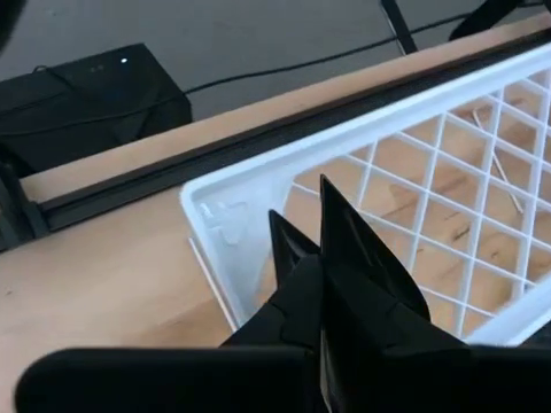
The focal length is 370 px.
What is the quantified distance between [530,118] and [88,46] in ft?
4.01

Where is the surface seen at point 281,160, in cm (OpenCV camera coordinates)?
(0.3, -2.1, 17.1)

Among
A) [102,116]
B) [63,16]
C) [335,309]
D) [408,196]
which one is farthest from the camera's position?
[63,16]

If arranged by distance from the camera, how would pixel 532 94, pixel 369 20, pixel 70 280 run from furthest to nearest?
1. pixel 369 20
2. pixel 70 280
3. pixel 532 94

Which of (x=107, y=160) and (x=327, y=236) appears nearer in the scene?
(x=327, y=236)

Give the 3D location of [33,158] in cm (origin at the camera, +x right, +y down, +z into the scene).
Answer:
(-38.9, -7.7, 60.9)

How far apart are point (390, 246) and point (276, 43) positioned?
1.11 metres

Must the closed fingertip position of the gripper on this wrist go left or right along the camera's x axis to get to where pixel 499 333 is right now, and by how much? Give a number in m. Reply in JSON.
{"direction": "right", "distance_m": 0.104}

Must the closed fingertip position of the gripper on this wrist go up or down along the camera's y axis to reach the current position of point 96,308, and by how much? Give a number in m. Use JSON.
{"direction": "down", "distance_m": 0.055}

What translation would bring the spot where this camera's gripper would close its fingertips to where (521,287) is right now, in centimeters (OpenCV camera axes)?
(12.5, 2.6, 9.4)

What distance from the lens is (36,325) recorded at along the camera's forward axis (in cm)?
26.5

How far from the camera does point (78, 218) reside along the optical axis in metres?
0.27

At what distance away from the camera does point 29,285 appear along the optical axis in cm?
26.8

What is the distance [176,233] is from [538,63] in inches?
11.08

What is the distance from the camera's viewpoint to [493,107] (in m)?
0.22

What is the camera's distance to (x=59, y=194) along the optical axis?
0.28 meters

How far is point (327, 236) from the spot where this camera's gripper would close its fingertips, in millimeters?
17

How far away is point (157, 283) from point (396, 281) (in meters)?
0.22

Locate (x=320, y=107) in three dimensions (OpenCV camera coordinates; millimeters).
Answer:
(42, -91, 342)

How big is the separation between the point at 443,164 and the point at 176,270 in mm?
281

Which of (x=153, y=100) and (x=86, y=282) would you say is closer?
(x=86, y=282)

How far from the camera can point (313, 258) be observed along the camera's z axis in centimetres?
10.2

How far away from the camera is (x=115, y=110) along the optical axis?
65.7cm

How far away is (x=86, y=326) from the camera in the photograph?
0.27m

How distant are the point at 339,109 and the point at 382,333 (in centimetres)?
30.9

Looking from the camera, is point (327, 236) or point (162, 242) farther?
point (162, 242)

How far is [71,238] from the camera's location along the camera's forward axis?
28.0 cm
